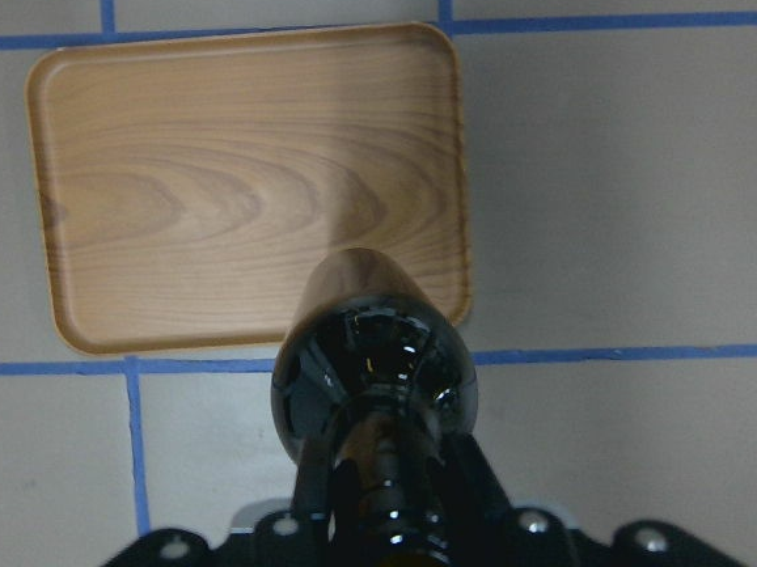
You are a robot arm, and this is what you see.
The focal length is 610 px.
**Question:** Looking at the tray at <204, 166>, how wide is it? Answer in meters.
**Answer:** 0.312m

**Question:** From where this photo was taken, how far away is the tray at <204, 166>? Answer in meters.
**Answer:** 0.445m

